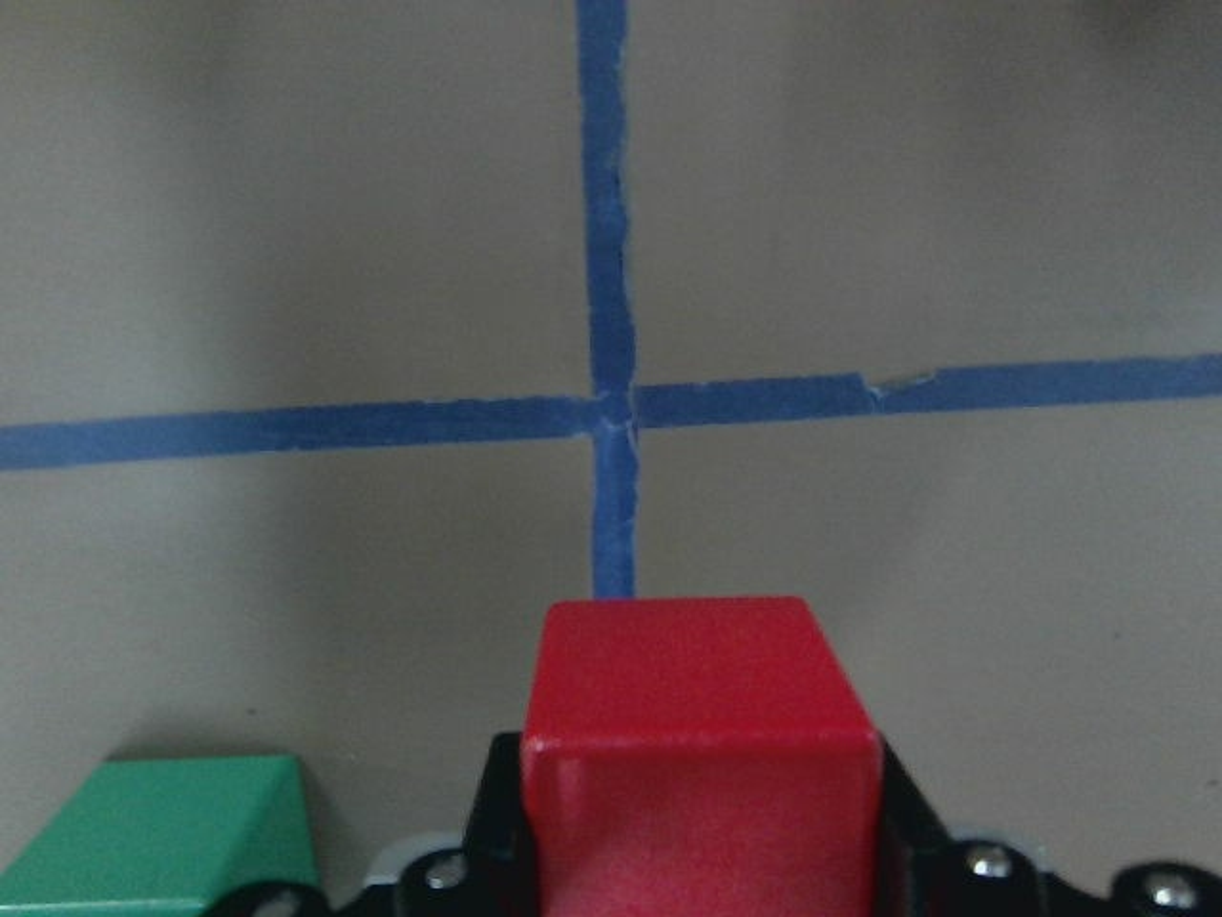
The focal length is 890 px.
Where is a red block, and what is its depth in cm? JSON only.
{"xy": [701, 749], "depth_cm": 12.0}
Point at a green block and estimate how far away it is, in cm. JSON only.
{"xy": [155, 839], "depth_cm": 18.7}
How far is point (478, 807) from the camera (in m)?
0.131
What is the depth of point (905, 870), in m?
0.119
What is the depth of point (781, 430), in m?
0.197
